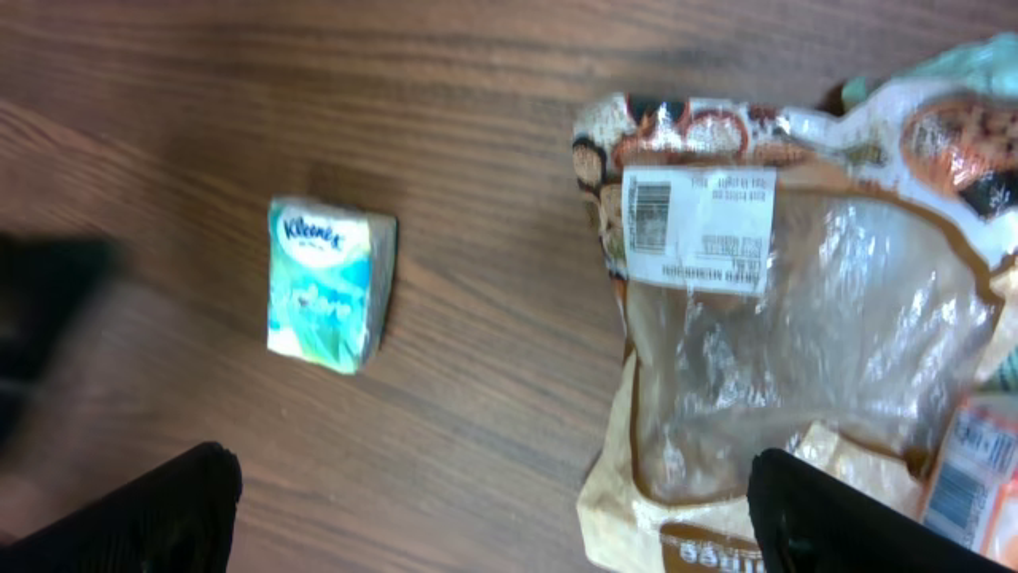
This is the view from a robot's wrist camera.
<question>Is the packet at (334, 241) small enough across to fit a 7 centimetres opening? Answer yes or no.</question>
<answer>yes</answer>
